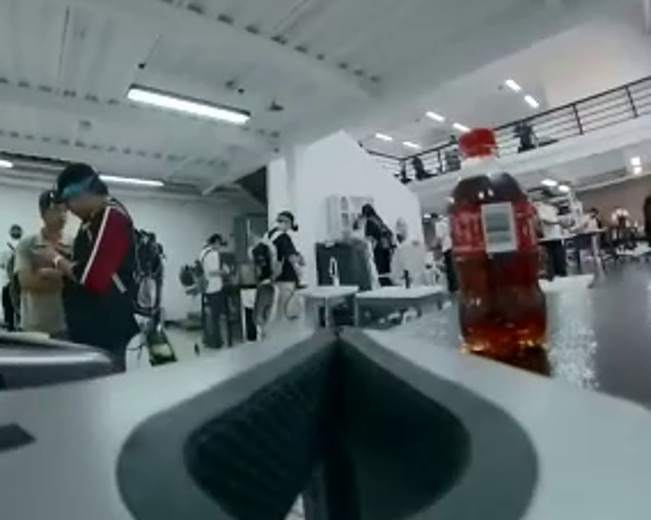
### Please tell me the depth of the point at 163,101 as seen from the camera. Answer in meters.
2.57 meters

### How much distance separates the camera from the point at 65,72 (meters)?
2.40 meters

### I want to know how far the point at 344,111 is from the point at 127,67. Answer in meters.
2.23 meters

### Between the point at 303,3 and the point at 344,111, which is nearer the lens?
The point at 303,3

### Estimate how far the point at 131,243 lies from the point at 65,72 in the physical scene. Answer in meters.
2.35 meters

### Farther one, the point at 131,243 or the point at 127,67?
The point at 127,67

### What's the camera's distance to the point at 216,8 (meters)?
1.86 meters

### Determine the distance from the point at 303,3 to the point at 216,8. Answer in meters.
0.61 meters

